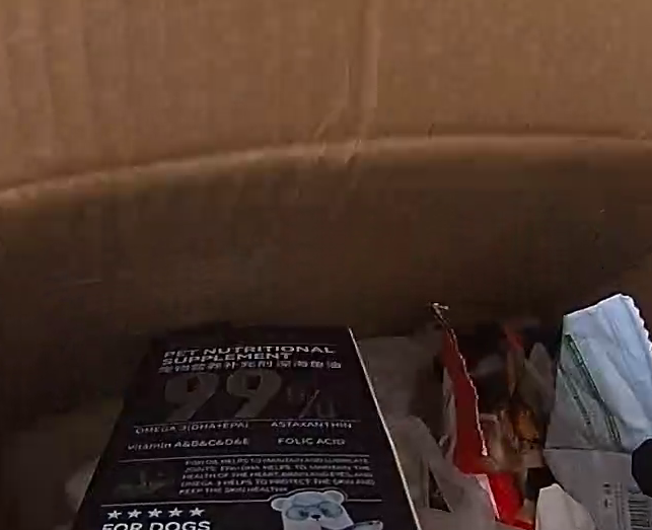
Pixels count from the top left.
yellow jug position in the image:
Not in frame
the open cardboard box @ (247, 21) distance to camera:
9.6 cm
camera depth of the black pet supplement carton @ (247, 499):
10.5 cm
